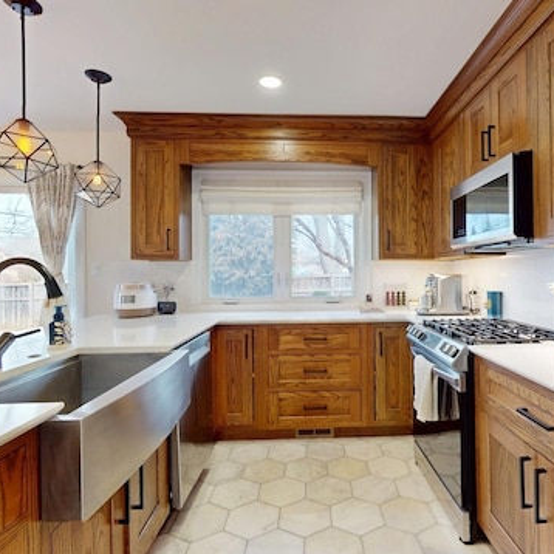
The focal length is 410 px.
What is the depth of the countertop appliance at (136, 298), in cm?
301.4
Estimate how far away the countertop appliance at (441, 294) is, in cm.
288.5
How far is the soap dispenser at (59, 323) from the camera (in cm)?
173.0
